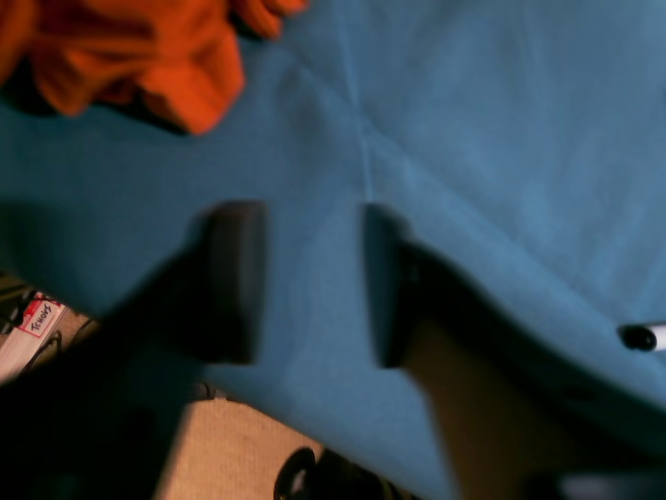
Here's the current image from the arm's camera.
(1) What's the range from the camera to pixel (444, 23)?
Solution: Roughly 22.0 cm from the viewpoint.
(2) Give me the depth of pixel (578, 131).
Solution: I'd say 25.5 cm.
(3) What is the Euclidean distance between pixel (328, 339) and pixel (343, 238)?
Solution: My estimate is 5.5 cm.
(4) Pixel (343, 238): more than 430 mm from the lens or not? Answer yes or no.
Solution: no
